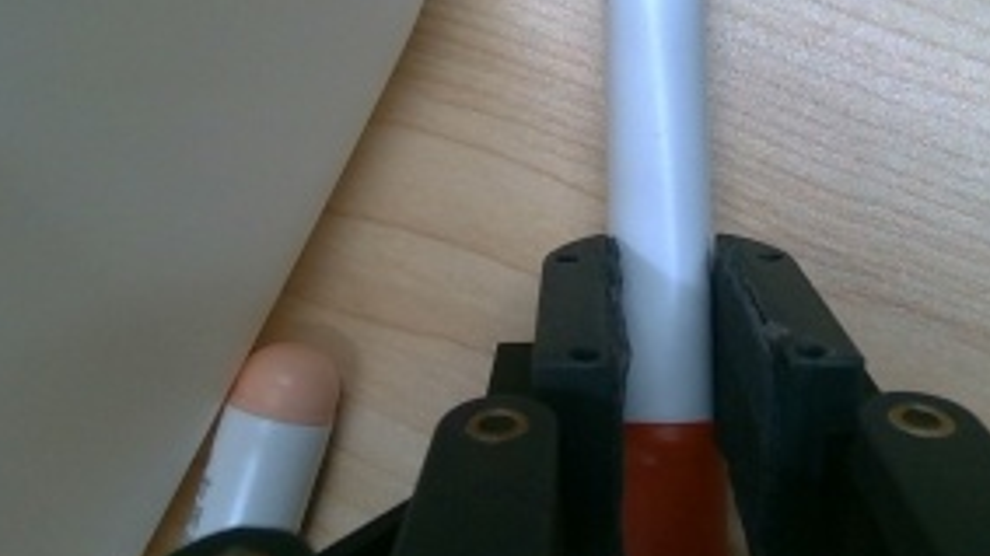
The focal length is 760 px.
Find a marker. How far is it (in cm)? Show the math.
Location: (274, 421)
Edge pixels: (218, 434), (318, 464)
Size in pixels = sqrt((318 - 218)**2 + (464 - 434)**2) = 104 px
True size ~ 1.4 cm
Distance from the camera = focal length * true size / size in pixels = 760 * 1.4 / 104 = 10.2 cm
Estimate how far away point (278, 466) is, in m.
0.104
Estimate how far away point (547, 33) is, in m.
0.122
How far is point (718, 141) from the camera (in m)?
0.115
